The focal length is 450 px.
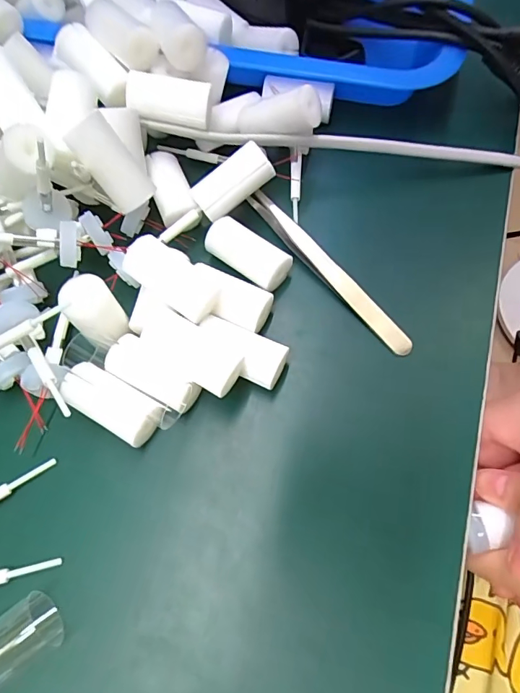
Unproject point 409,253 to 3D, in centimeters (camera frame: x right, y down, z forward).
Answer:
(9.3, -5.8, 28.2)

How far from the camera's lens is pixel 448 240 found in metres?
0.274

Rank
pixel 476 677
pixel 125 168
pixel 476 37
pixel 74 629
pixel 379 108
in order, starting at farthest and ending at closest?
pixel 476 677 → pixel 379 108 → pixel 476 37 → pixel 125 168 → pixel 74 629

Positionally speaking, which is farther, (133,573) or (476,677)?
(476,677)

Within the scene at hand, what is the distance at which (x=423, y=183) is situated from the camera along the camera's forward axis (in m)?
0.254

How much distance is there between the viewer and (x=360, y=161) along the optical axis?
246mm

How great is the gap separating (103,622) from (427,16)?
12.84 inches

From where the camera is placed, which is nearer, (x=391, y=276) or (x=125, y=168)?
(x=125, y=168)

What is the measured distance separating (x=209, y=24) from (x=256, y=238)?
0.133 m

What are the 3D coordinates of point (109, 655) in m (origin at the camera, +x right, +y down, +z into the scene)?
(-0.057, 0.116, 0.170)

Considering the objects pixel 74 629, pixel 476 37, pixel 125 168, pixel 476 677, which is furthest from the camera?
pixel 476 677

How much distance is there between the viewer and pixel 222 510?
0.187 meters

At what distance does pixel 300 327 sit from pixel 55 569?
0.145m

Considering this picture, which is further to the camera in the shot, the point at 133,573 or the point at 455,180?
the point at 455,180

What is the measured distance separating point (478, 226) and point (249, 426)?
0.184 meters

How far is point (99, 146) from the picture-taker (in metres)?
0.193

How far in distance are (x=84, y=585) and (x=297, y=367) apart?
4.92 inches

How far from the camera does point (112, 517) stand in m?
0.188

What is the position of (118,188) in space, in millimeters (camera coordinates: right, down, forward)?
(-64, -71, 204)

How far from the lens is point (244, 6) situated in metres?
0.269

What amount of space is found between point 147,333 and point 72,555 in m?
0.097

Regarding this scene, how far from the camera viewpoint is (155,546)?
0.597 ft

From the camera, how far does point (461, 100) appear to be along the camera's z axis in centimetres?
26.1
